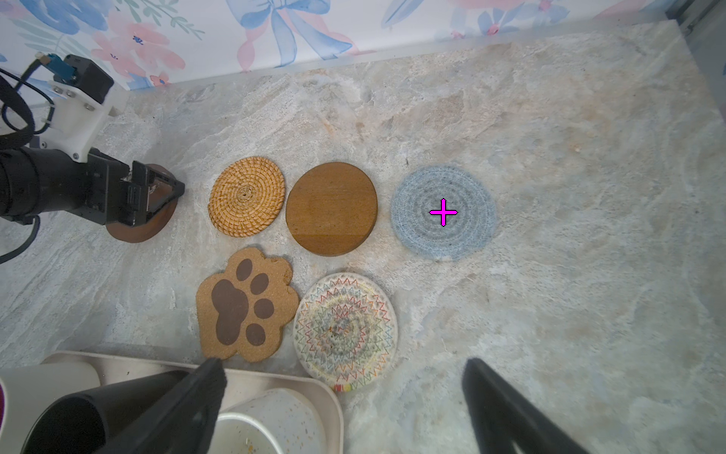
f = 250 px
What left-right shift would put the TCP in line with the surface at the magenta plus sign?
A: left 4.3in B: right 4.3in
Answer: B: right 4.3in
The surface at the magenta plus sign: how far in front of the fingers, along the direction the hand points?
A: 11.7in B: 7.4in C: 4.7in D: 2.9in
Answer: B: 7.4in
